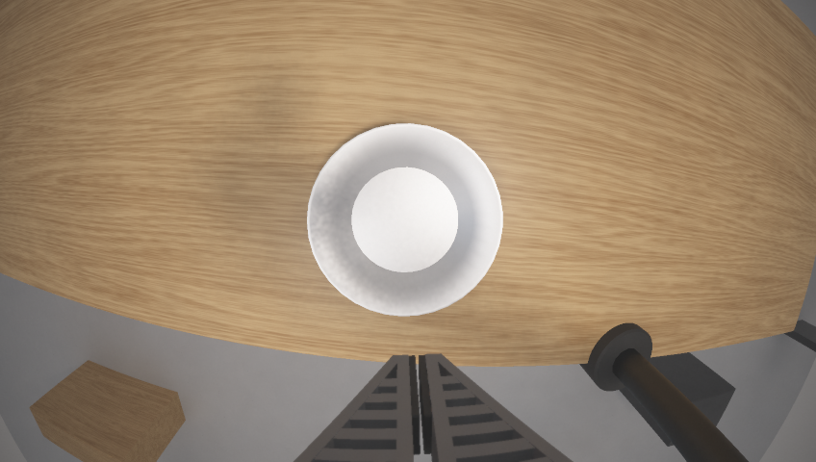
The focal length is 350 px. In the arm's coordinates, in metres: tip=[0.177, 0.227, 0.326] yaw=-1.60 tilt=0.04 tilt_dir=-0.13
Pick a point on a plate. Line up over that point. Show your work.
Plate: at (404, 219)
Going straight down, the gripper lands at: (403, 221)
Offset right in the picture ≈ 0.001 m
Offset up in the picture ≈ 0.002 m
Picture right, in the arm's axes = (cos(yaw), sin(yaw)) = (cos(-1.60), sin(-1.60)) = (-0.029, -1.000)
Picture up, in the arm's axes = (-sin(yaw), cos(yaw)) = (1.000, -0.029)
Move = offset right * picture right + offset up * picture up = 0.001 * (-0.029, -1.000) + 0.002 * (1.000, -0.029) = (0.002, -0.001) m
New position = tip + move = (0.177, 0.227) + (0.002, -0.001) = (0.179, 0.226) m
Distance to move = sqrt(0.002^2 + (-0.001)^2) = 0.002 m
Lined up before moving (within 0.02 m)? 0.002 < 0.02, so yes
